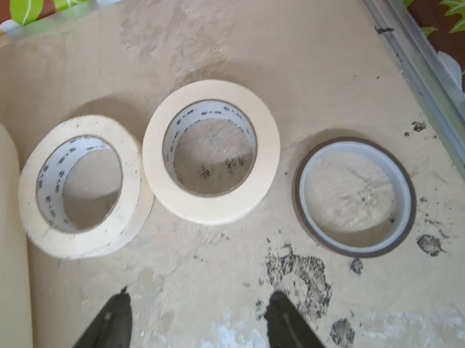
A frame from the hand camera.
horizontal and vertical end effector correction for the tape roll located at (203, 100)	0.6 cm to the right; 1.5 cm up
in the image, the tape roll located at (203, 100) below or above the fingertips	above
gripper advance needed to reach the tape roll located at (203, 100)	17.7 cm
